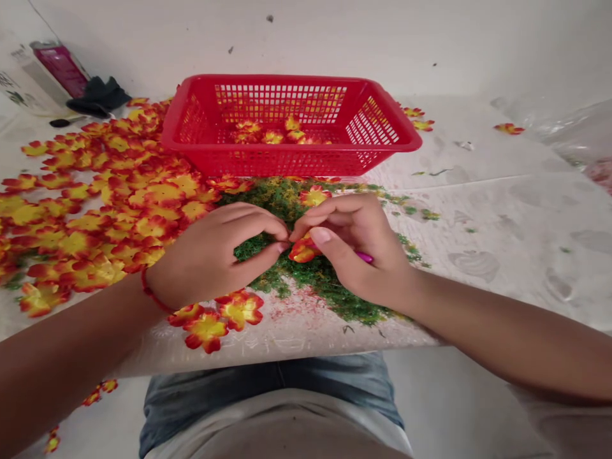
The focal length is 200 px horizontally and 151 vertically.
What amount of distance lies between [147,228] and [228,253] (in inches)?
5.98

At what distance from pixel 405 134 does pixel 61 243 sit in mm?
496

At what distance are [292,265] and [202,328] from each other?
0.458 ft

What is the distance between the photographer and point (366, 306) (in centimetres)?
26.1

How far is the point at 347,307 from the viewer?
0.26 meters

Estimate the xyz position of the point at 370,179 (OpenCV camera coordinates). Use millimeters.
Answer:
(112, -121, 393)

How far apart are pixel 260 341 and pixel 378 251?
7.16 inches

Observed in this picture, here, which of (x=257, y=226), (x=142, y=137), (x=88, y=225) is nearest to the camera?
(x=257, y=226)

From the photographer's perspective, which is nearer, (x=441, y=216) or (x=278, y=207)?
(x=278, y=207)

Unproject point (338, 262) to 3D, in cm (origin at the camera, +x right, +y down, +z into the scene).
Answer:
(2.4, 3.5, 16.9)

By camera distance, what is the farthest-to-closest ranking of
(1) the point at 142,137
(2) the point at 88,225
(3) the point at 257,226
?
(1) the point at 142,137, (2) the point at 88,225, (3) the point at 257,226

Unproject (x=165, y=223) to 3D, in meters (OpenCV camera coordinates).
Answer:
(-0.177, -0.009, 0.222)

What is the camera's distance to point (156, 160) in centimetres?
26.5

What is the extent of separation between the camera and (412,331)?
26.7 cm

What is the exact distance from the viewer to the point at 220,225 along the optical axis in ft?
0.51

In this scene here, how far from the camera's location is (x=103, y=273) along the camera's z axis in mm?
199

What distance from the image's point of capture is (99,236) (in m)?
0.21

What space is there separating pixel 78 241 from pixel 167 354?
210 millimetres

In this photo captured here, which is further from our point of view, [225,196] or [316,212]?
[225,196]

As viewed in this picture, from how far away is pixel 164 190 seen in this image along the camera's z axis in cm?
23.7

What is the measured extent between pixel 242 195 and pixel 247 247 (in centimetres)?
14.4

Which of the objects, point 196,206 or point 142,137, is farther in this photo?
point 142,137

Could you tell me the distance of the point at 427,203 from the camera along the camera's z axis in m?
0.39
